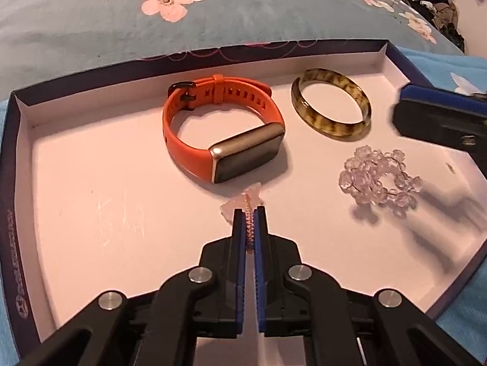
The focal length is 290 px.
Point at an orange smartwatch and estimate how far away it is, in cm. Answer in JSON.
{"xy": [244, 152], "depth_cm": 13.7}
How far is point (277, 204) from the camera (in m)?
0.148
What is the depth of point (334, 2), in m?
0.551
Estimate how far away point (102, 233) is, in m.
0.120
